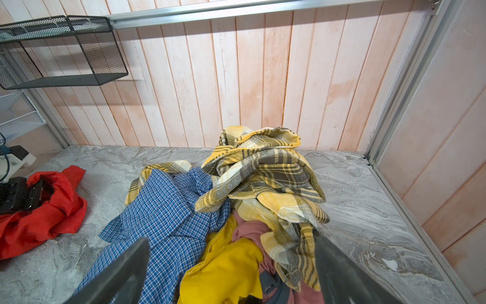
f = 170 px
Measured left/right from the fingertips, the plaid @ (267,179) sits six centimetres to the right.
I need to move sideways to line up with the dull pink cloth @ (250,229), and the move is three centimetres to the right.
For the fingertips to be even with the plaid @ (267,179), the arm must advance fifteen centimetres.
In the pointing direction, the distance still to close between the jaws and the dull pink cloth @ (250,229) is twelve centimetres.
